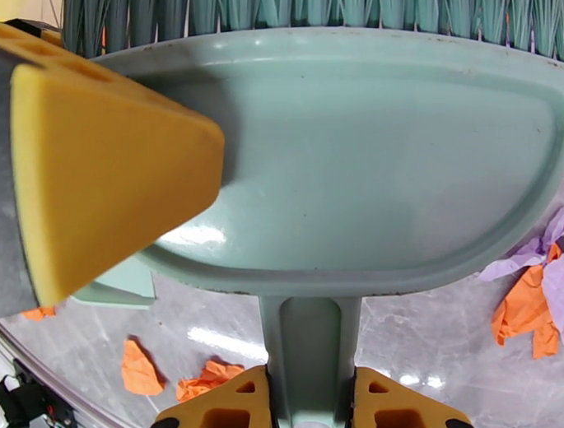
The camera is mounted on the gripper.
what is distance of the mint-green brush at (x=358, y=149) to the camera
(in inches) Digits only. 2.4
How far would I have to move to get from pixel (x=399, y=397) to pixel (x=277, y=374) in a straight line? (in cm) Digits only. 3.0
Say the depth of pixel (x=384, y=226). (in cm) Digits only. 6.3
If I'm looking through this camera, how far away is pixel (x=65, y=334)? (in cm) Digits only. 37.6
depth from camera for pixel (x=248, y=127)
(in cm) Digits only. 6.2
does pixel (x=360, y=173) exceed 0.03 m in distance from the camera yes
